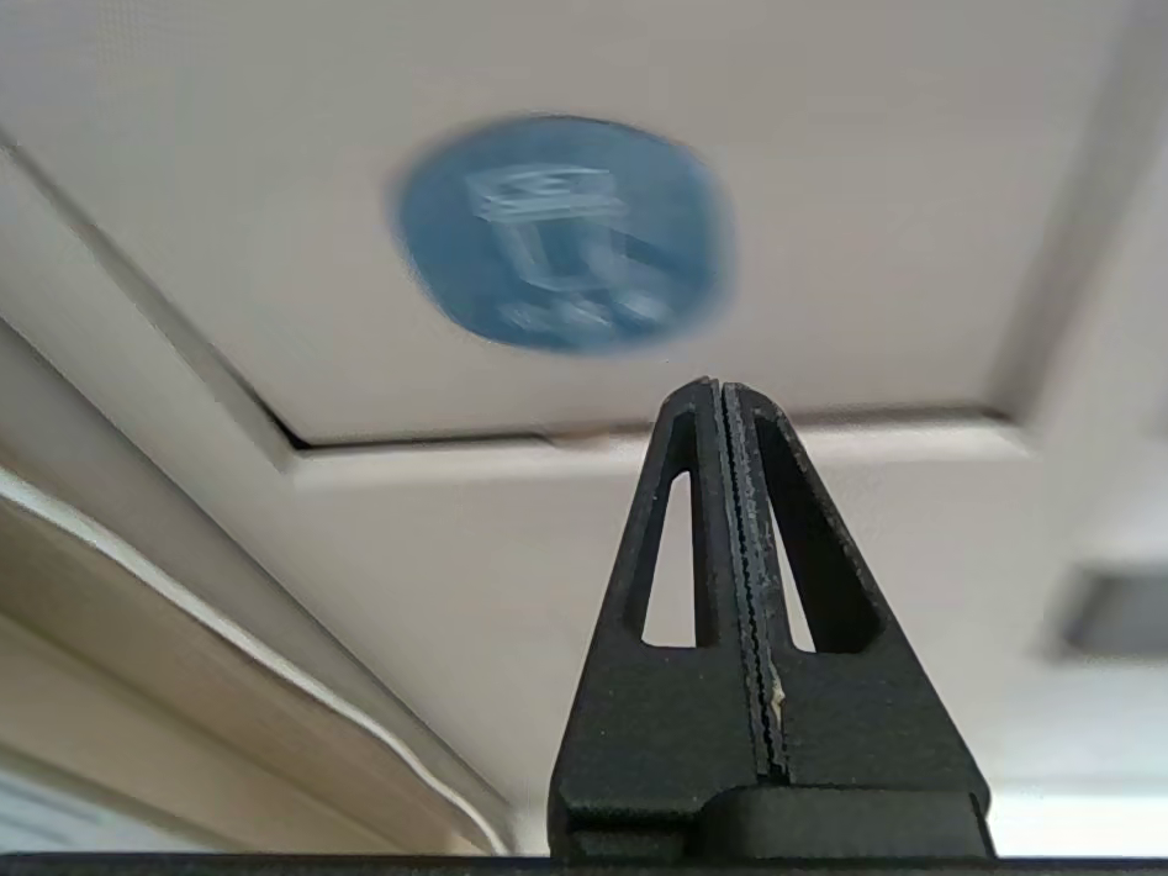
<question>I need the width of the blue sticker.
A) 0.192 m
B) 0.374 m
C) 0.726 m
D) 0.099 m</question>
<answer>D) 0.099 m</answer>
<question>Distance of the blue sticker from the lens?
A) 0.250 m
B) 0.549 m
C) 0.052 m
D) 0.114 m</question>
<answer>A) 0.250 m</answer>
